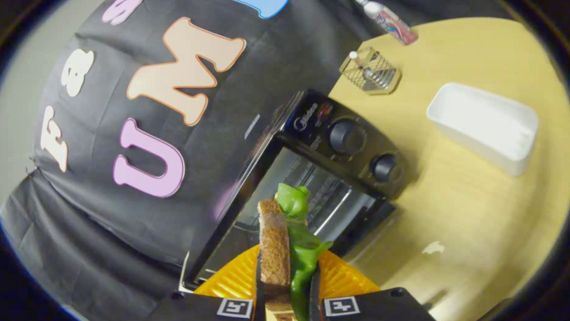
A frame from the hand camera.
Guess how far pixel [222, 277] is from the lens. Roughly is fine. Write numbers in words.

Eighty-four millimetres.

Guess how far pixel [220, 48] is from the lens. Roughly is fine. Write numbers in words.

Five hundred forty millimetres.

Guess how far pixel [312, 136] is from the lens. Roughly is fine. Write numbers in words.

One hundred sixty-seven millimetres.

Guess how far pixel [416, 162] is from the lens. Roughly is fine. Write numbers in words.

Two hundred thirty-three millimetres.

